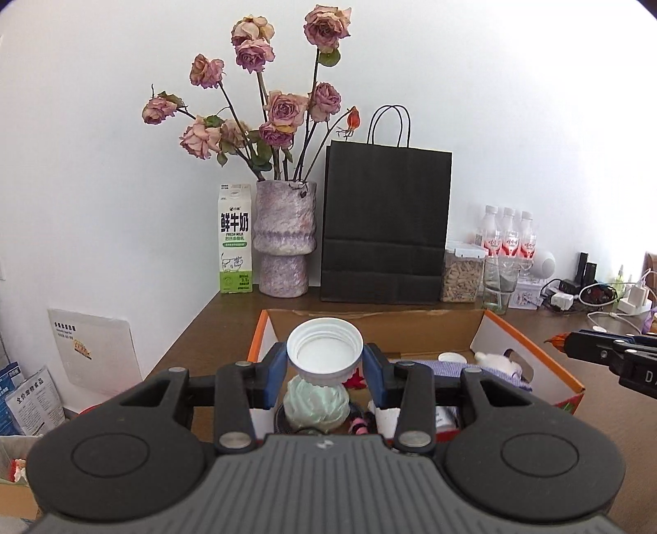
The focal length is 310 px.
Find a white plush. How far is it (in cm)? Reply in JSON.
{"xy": [499, 364], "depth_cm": 30.8}
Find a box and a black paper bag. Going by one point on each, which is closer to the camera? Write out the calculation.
Box: pixel (530, 349), depth ~ 31.1 cm
Black paper bag: pixel (384, 222), depth ~ 60.3 cm
Compare the depths: 31.1 < 60.3
Closer to the camera: box
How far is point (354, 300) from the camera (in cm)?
63.8
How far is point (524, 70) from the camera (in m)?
0.582
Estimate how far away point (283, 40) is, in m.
0.583
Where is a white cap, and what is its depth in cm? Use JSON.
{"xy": [325, 354], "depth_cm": 15.3}
